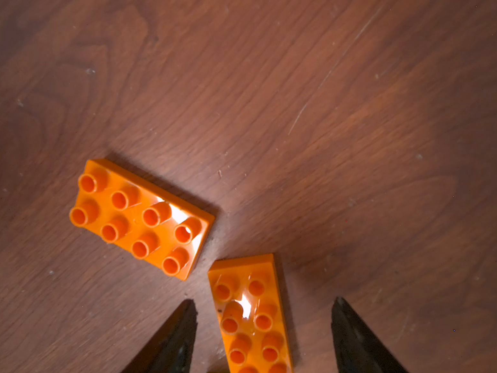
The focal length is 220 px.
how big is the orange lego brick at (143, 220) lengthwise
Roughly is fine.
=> 62 mm
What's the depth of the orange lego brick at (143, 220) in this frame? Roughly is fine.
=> 100 mm
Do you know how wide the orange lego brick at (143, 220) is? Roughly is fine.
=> 35 mm
